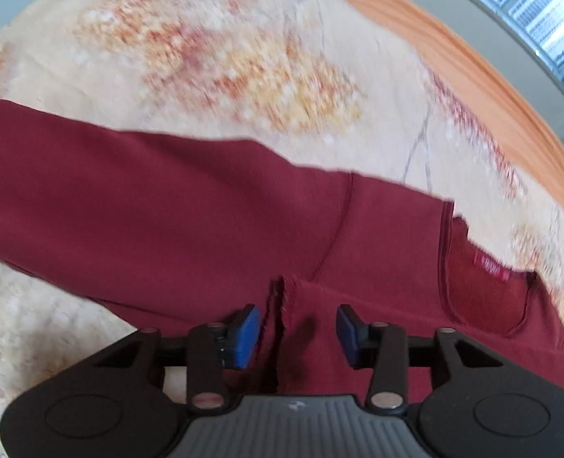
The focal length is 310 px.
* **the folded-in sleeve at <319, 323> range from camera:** 178 millimetres.
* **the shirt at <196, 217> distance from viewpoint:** 187 millimetres.
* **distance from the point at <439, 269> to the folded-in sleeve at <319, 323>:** 131 millimetres.
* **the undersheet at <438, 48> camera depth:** 710 millimetres.
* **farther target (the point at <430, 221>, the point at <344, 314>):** The point at <430, 221>.
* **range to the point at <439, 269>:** 240 millimetres.
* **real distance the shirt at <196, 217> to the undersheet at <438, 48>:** 906 millimetres.
